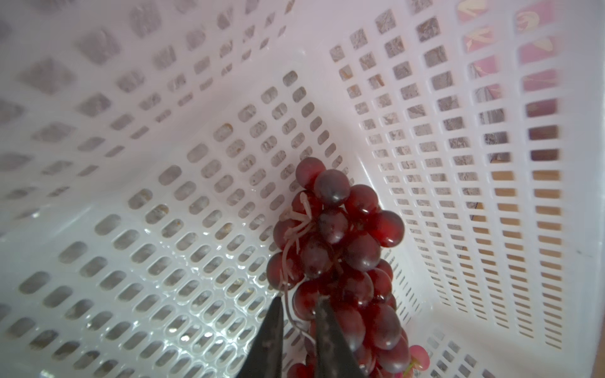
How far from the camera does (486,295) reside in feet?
0.56

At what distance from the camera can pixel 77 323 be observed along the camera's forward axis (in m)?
0.10

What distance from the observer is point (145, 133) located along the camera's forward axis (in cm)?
8.2

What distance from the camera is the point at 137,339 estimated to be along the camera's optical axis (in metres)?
0.11

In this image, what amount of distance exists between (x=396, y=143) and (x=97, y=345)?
18.3cm

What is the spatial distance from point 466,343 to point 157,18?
30.5 centimetres

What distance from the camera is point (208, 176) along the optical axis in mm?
109

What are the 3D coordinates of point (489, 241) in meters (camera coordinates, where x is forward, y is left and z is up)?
(0.135, -0.121, -0.033)

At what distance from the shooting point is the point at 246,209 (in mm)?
122

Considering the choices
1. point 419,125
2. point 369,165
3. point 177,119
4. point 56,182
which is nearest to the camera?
point 56,182

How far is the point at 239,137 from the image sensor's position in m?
0.11

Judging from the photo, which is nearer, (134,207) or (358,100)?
(134,207)

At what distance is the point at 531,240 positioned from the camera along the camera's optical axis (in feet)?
0.39

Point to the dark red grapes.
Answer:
(340,242)

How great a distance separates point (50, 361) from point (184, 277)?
59 mm

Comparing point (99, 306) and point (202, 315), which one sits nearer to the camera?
point (99, 306)

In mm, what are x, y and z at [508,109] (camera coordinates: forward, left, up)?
(87, -86, 30)

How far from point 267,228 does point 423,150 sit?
0.329 ft
